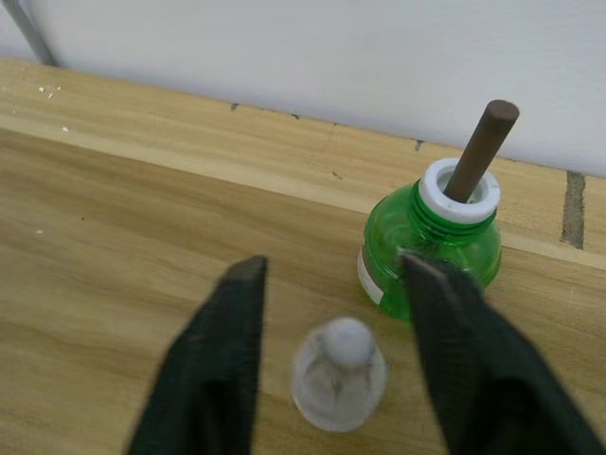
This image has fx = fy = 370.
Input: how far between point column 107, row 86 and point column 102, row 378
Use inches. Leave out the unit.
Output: 6.3
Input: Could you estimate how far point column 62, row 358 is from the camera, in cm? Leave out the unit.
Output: 12.4
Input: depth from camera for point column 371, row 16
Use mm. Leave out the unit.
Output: 152
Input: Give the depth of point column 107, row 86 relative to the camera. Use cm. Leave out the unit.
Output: 20.8
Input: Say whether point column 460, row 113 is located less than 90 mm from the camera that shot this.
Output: no
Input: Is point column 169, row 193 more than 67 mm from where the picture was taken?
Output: yes
